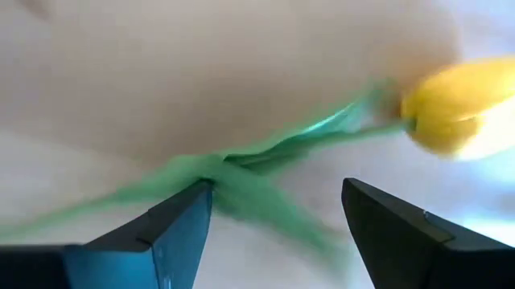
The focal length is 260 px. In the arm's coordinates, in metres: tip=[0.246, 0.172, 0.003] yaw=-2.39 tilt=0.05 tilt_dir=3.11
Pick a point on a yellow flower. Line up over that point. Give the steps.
Yellow flower: at (455, 104)
Going straight down, the gripper lands at: (277, 167)
Gap right in the picture ≈ 0.074 m
Gap up in the picture ≈ 0.032 m
Picture right, in the arm's axes = (cos(yaw), sin(yaw)) = (cos(-2.39), sin(-2.39)) = (-0.731, -0.683)
Picture up, in the arm's axes = (-sin(yaw), cos(yaw)) = (0.683, -0.731)
Move = gap right × picture right + gap up × picture up = 0.074 × (-0.731, -0.683) + 0.032 × (0.683, -0.731) = (-0.032, -0.074) m
New position = tip + move = (0.246, 0.172) + (-0.032, -0.074) = (0.214, 0.098) m
Length of the move = √((-0.032)² + (-0.074)²) = 0.081 m
Lined up before the move (within 0.02 m)? 0.081 ≥ 0.02, so no
